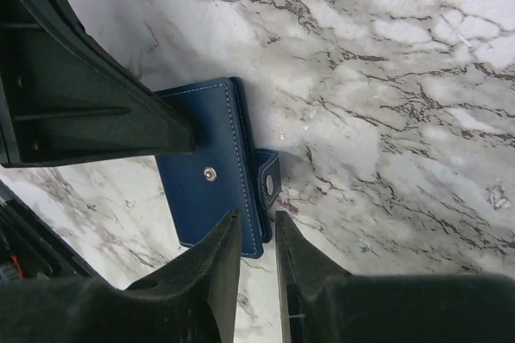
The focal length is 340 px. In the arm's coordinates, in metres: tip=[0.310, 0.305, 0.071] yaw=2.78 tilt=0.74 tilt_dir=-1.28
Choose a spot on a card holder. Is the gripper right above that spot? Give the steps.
Card holder: at (228, 175)
Where the gripper would land: (307, 181)
Offset right in the image ≈ -0.039 m
Offset up in the image ≈ 0.004 m
Image right, in the arm's axes = (cos(yaw), sin(yaw)) = (cos(2.78), sin(2.78)) = (-0.935, 0.354)
Image up, in the arm's axes = (-sin(yaw), cos(yaw)) = (-0.354, -0.935)
Move = offset right · image right + offset up · image up = -0.039 · (-0.935, 0.354) + 0.004 · (-0.354, -0.935) = (0.035, -0.018) m
Target = tip + move = (0.310, 0.305) + (0.035, -0.018) = (0.345, 0.287) m
Distance to move = √(0.035² + (-0.018)²) = 0.039 m
Lined up (within 0.02 m)? 0.039 ≥ 0.02, so no
